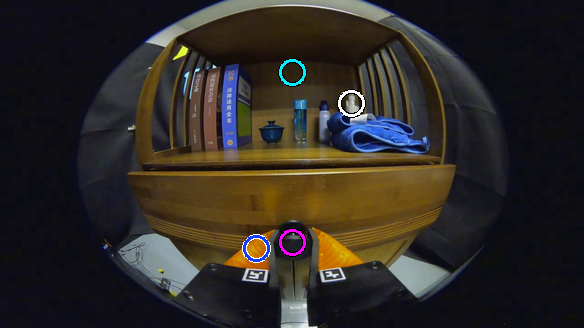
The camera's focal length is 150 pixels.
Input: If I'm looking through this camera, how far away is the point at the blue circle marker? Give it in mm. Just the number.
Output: 97
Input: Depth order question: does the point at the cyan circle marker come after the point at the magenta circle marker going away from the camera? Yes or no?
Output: Yes
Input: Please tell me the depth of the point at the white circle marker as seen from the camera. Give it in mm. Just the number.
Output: 409
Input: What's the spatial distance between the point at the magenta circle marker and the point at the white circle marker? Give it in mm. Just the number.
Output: 470
